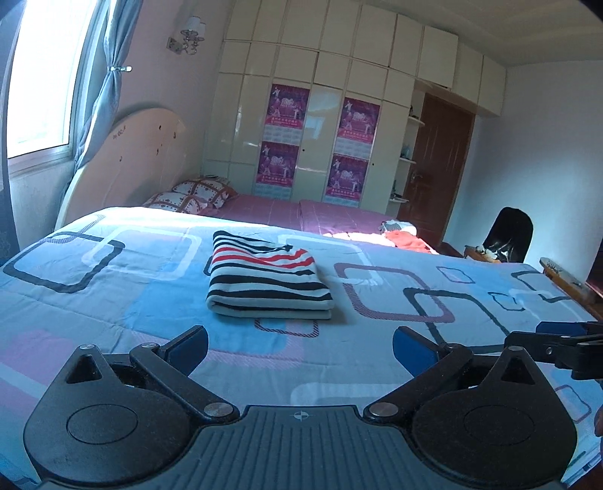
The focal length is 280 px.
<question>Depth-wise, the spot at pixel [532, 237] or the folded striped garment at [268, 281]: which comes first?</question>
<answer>folded striped garment at [268, 281]</answer>
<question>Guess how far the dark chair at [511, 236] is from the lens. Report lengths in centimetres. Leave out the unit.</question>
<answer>241.2</answer>
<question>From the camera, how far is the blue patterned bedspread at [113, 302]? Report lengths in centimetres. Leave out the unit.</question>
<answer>41.4</answer>
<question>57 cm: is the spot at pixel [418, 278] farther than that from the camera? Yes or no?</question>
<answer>yes</answer>
